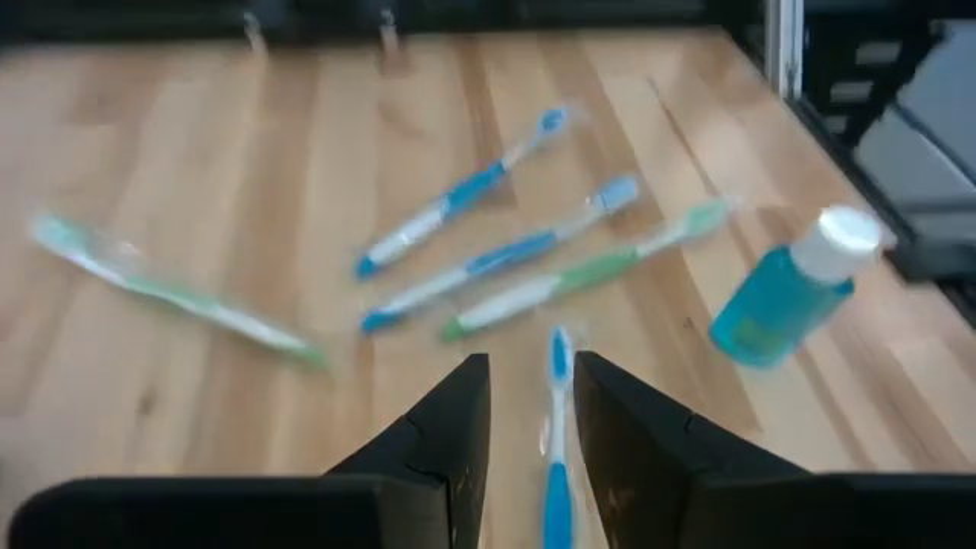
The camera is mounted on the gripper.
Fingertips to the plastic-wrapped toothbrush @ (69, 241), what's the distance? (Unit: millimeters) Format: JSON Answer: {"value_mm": 293}
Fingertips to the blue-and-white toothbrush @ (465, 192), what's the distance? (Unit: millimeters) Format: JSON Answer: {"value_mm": 208}
